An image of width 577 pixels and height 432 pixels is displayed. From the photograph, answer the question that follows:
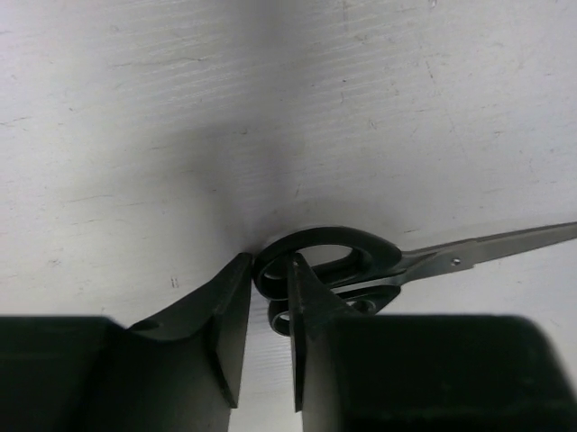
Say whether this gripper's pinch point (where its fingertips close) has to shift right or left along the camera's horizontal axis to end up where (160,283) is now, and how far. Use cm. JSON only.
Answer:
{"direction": "left", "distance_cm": 4.8}

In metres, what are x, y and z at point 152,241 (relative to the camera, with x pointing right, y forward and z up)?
(-0.052, 0.141, -0.009)

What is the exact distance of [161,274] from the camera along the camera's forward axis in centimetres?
15.3

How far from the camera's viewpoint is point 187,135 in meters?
0.115

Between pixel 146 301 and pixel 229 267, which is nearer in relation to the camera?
pixel 229 267

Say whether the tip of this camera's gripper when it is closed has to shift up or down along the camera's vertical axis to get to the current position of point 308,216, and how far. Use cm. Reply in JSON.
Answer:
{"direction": "up", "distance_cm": 1.8}

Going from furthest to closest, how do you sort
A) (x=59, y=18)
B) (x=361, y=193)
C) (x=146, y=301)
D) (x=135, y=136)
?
(x=146, y=301) > (x=361, y=193) > (x=135, y=136) > (x=59, y=18)

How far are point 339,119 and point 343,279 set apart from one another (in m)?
0.069

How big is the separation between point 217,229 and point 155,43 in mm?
69

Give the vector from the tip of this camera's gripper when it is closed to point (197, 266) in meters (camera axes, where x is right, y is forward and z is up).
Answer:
(-0.030, 0.002, -0.004)

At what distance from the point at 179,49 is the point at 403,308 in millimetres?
152

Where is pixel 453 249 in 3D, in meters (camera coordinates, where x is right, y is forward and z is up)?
(0.074, 0.151, -0.013)

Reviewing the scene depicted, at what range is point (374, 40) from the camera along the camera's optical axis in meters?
0.101

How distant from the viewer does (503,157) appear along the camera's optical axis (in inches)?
5.04

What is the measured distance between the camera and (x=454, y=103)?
0.114 meters

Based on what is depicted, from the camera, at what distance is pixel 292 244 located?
0.462ft

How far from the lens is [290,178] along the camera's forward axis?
0.419 ft

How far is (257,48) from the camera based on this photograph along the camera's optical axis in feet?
0.330

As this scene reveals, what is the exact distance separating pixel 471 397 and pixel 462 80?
0.108 m

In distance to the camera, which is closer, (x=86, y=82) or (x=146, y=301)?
(x=86, y=82)

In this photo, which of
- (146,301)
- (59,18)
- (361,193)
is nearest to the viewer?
(59,18)

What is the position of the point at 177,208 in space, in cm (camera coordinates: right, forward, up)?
(-3.9, 13.2, 0.4)

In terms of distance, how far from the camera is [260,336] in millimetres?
185

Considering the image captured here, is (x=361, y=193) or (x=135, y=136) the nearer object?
(x=135, y=136)

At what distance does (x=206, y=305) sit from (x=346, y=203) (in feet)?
0.232

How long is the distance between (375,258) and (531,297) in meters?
0.102

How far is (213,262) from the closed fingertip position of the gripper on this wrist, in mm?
24
